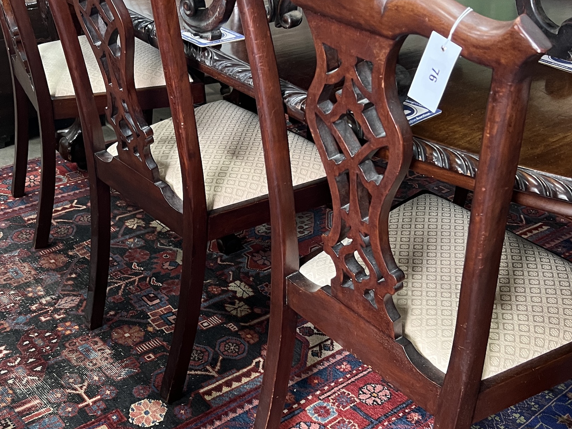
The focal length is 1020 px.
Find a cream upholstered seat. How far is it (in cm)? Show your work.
Pixel: (229, 156)
Endpoints: (112, 145), (322, 166)
Size in pixels = √((322 - 112)² + (166 - 145)²) = 211 px
Physical size ≈ 41.7 cm
Distance from the camera = focal length · physical size / size in pixels = 1020 · 41.7 / 211 = 201.6 cm
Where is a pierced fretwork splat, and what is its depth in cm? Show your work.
Pixel: (358, 162)
Endpoints: (349, 28), (380, 329)
Size in pixels = √((380 - 349)² + (329 - 28)²) = 303 px
Physical size ≈ 41.8 cm
Distance from the camera = focal length · physical size / size in pixels = 1020 · 41.8 / 303 = 140.7 cm
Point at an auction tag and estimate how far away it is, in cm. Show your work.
Pixel: (436, 68)
Endpoints: (421, 103), (465, 9)
Size in pixels = √((465 - 421)² + (103 - 9)²) = 104 px
Physical size ≈ 12.8 cm
Distance from the camera = focal length · physical size / size in pixels = 1020 · 12.8 / 104 = 125.5 cm
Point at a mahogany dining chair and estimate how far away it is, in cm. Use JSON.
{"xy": [165, 152], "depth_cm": 201.8}
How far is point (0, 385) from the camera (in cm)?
214.0
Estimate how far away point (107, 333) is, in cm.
230.5
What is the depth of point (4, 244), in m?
2.656
